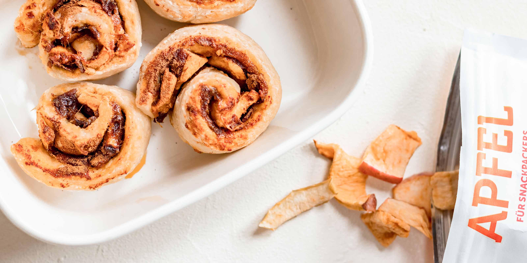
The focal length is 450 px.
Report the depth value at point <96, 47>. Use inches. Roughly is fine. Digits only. 8
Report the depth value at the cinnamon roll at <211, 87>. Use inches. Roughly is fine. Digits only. 8
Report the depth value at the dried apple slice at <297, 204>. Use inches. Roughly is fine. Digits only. 10
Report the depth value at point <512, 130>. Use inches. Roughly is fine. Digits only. 9
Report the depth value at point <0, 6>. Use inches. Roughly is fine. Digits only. 9
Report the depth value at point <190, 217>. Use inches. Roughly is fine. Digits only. 10
